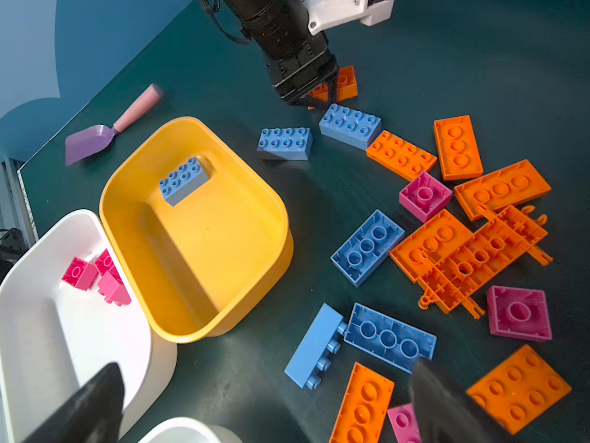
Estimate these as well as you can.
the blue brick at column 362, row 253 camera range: 28.5 centimeters.
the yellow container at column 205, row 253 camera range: 36.6 centimeters.
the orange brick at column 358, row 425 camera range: 23.8 centimeters.
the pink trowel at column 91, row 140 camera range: 54.2 centimeters.
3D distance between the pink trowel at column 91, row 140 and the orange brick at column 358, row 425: 55.3 centimeters.
